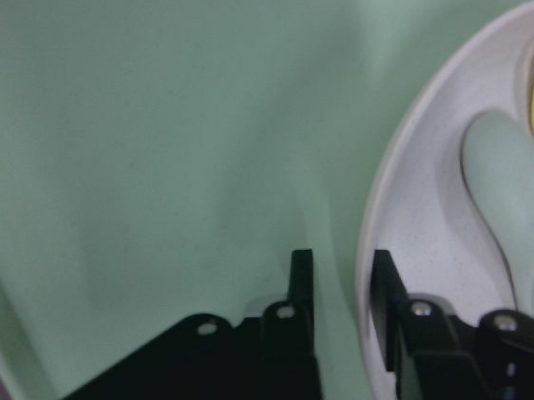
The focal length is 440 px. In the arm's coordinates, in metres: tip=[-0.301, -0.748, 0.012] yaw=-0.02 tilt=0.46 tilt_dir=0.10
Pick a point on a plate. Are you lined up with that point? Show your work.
Plate: pixel (423, 219)
Spot straight below the gripper: (343, 278)
Offset right in the picture ~ 0.037 m
Offset up in the picture ~ 0.017 m
Picture right, in the arm's axes = (cos(yaw), sin(yaw)) = (cos(-0.02), sin(-0.02)) = (1.000, -0.020)
Picture up, in the arm's axes = (-sin(yaw), cos(yaw)) = (0.020, 1.000)
Move = offset right * picture right + offset up * picture up = 0.037 * (1.000, -0.020) + 0.017 * (0.020, 1.000) = (0.037, 0.016) m
Goal = tip + move = (-0.301, -0.748) + (0.037, 0.016) = (-0.264, -0.732) m
Length of the move = sqrt(0.037**2 + 0.016**2) = 0.040 m
Lined up (within 0.02 m)? 0.040 >= 0.02, so no
